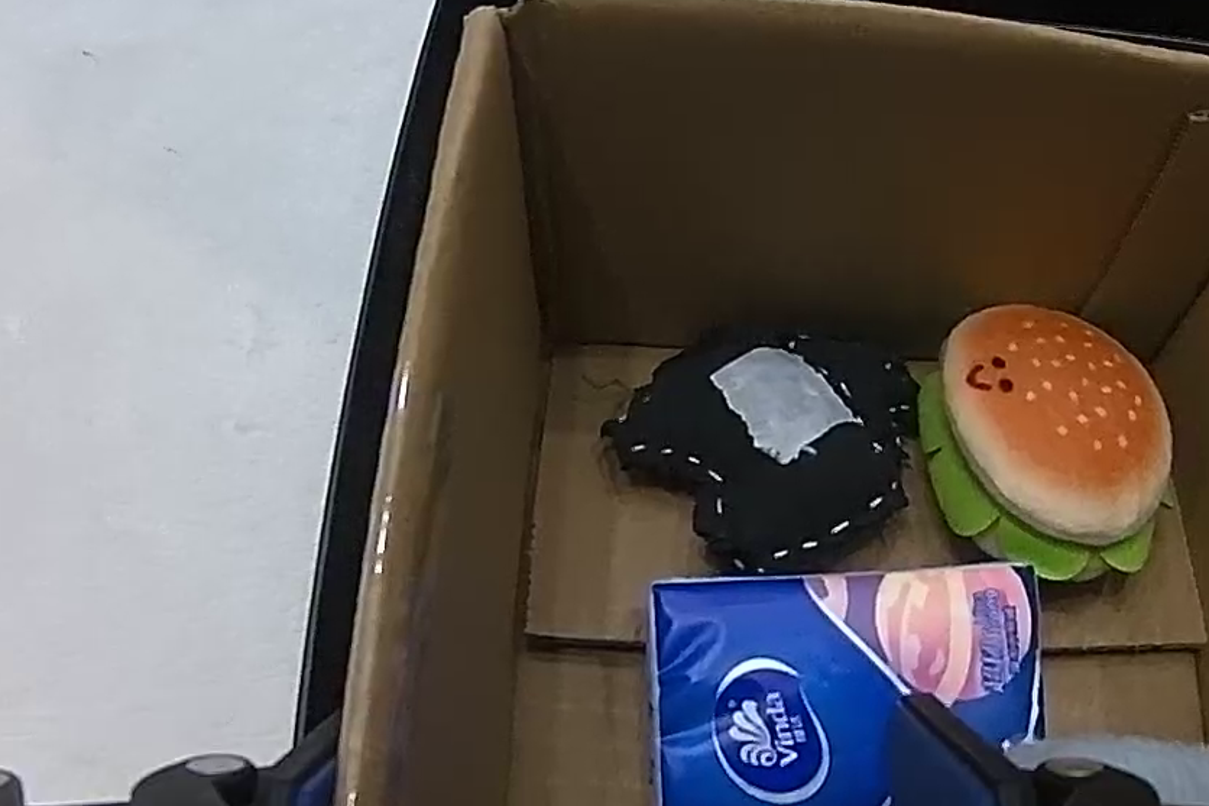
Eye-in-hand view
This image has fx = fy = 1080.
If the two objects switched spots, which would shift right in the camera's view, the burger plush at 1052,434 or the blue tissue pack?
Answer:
the blue tissue pack
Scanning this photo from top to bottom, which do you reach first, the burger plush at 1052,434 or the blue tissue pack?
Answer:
the burger plush
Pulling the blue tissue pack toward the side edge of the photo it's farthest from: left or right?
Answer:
left
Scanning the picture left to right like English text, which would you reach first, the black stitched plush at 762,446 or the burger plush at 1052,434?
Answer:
the black stitched plush
